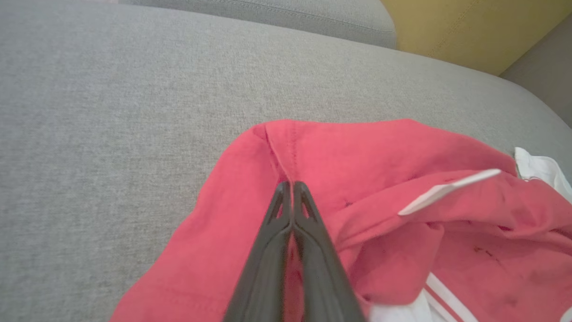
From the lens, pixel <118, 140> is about 13.9 cm away.
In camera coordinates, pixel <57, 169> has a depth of 12.2 cm.
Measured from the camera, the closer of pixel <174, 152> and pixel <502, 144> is pixel <174, 152>.
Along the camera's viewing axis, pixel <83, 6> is 21.6 cm out.
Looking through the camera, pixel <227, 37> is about 23.8 cm away.
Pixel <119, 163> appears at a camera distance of 13.2 cm.
